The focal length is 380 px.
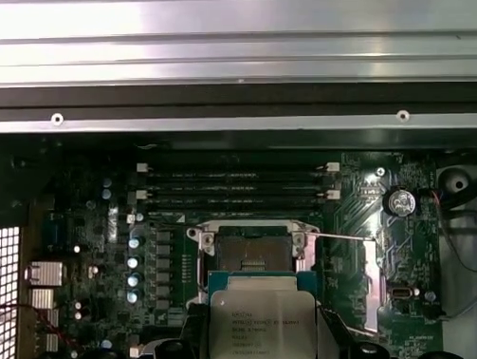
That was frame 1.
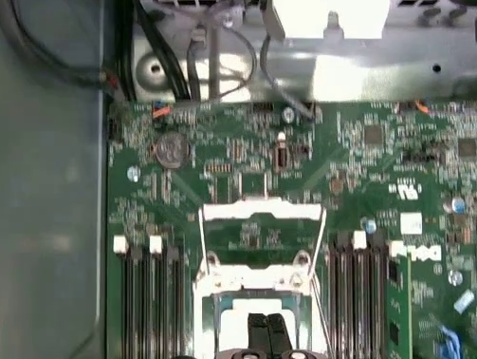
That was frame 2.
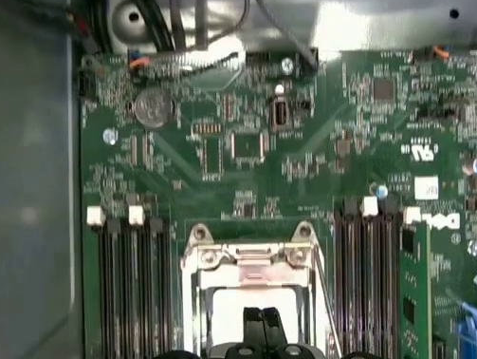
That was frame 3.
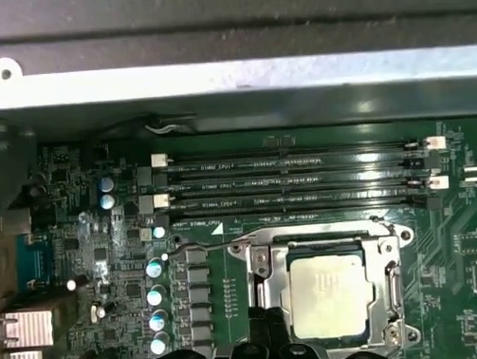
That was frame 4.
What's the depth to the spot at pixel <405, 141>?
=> 206 millimetres.
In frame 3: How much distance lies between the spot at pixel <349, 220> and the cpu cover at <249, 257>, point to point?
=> 54 millimetres.
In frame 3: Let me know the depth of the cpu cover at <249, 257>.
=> 196 millimetres.
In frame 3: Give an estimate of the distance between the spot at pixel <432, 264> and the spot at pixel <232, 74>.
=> 149 millimetres.
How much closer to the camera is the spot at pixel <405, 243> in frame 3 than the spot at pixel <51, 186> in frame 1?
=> 96 millimetres.
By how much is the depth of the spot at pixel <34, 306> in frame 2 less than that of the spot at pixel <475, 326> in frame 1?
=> 149 millimetres.
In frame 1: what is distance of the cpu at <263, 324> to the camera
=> 152 millimetres.
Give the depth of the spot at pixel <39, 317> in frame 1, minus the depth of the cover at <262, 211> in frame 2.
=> 50 millimetres.
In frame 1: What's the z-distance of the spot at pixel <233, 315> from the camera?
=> 153 millimetres.
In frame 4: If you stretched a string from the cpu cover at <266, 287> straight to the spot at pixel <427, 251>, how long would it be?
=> 92 millimetres.
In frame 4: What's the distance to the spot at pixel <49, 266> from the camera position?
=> 205 millimetres.
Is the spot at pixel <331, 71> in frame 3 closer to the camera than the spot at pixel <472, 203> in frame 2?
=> Yes.
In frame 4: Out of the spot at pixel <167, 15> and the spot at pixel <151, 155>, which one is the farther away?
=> The spot at pixel <151, 155>.
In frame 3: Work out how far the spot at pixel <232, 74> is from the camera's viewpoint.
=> 199 millimetres.
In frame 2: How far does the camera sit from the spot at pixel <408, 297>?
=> 198 millimetres.
